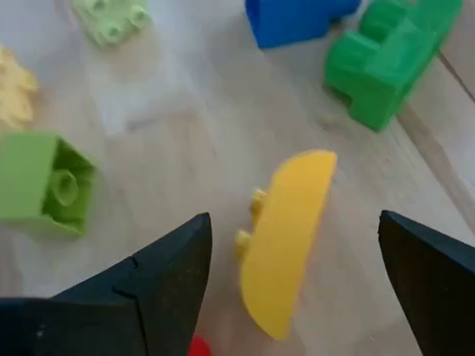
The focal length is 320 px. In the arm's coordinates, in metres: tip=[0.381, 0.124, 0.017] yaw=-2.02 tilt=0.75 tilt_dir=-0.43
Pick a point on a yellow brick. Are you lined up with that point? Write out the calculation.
Yellow brick: at (283, 242)
Spot straight below the gripper: (304, 230)
Offset right in the picture: about -0.007 m
Offset up in the picture: about -0.006 m
Picture right, in the arm's axes = (cos(yaw), sin(yaw)) = (cos(-2.02), sin(-2.02)) = (-0.434, -0.901)
Picture up, in the arm's axes = (-sin(yaw), cos(yaw)) = (0.901, -0.434)
Move = offset right * picture right + offset up * picture up = -0.007 * (-0.434, -0.901) + (-0.006) * (0.901, -0.434) = (-0.002, 0.009) m
Target = tip + move = (0.381, 0.124) + (-0.002, 0.009) = (0.379, 0.133) m
Length of the move = sqrt((-0.002)^2 + 0.009^2) = 0.009 m
Lined up (within 0.02 m)? 0.009 < 0.02, so yes
